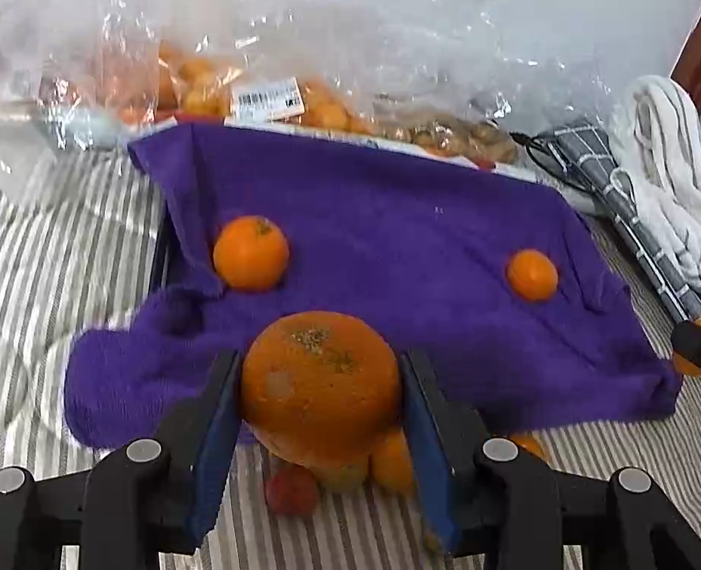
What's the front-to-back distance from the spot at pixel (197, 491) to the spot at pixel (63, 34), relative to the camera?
19.6 cm.
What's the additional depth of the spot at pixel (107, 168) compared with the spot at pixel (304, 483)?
10.8 cm.
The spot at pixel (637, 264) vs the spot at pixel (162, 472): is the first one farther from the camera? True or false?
True.
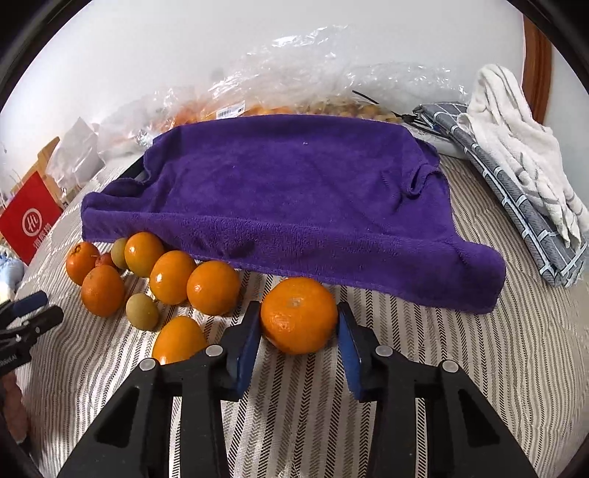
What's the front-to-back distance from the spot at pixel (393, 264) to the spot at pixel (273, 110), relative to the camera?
18.6 cm.
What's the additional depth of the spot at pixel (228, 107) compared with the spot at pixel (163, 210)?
13.2 cm.
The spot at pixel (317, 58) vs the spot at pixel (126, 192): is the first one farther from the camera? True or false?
True.
